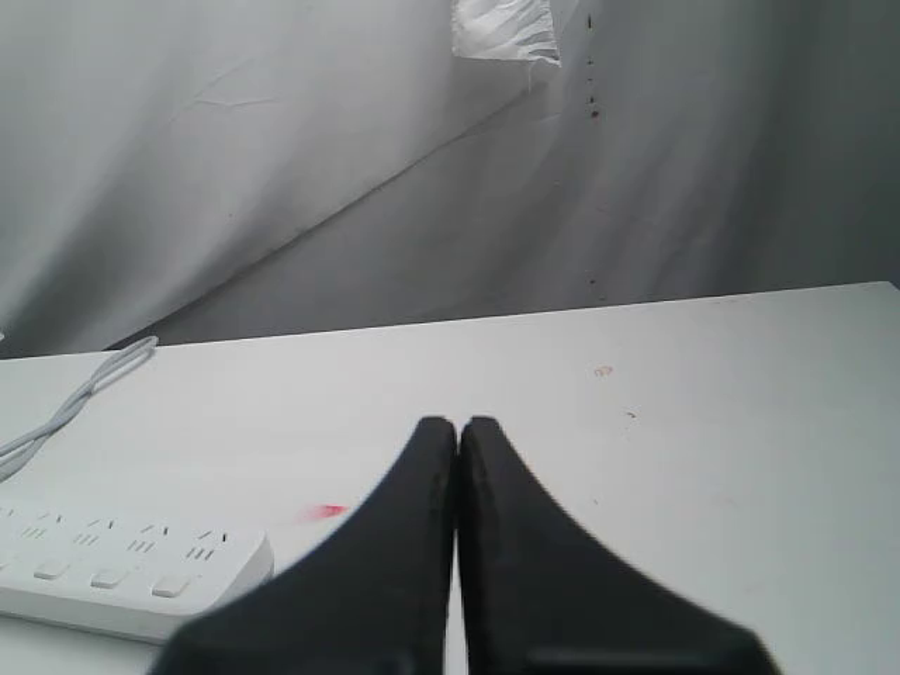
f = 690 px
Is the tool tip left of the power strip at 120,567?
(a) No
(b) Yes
(a)
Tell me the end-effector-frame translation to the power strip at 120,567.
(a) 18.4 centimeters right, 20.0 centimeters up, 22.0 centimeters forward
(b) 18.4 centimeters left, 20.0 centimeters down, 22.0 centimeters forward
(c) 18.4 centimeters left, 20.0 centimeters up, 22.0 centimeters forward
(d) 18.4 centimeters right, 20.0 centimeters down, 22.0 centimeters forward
(b)
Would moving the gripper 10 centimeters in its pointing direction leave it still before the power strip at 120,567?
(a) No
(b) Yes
(b)
